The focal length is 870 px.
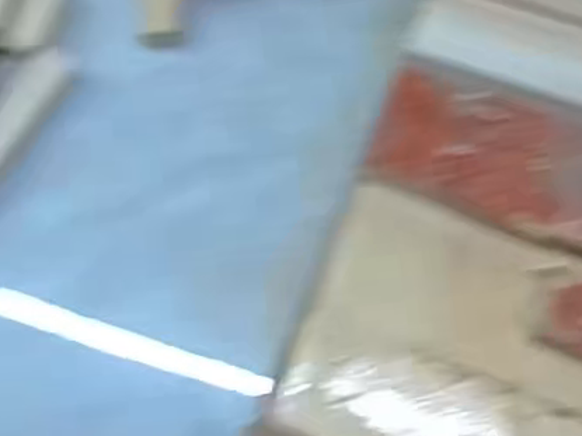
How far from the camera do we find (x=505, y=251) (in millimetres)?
355

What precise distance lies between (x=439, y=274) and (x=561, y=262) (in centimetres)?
4.9

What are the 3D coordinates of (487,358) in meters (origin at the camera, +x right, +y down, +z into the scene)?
(0.077, 0.054, 0.351)

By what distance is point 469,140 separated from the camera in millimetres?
356

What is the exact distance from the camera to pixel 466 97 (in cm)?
35.5

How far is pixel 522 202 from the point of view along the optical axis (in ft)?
1.158

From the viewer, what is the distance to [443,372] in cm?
35.2

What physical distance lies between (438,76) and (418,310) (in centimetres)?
9.5

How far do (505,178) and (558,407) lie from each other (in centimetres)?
9.0

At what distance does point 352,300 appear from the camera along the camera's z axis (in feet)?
1.171

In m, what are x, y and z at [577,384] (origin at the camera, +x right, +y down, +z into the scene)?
(0.112, 0.064, 0.349)

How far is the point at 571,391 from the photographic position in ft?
1.144

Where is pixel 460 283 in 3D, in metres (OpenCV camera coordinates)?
(0.068, 0.026, 0.355)

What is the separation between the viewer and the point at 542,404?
0.348 meters

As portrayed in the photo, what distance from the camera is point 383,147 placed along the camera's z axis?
362mm
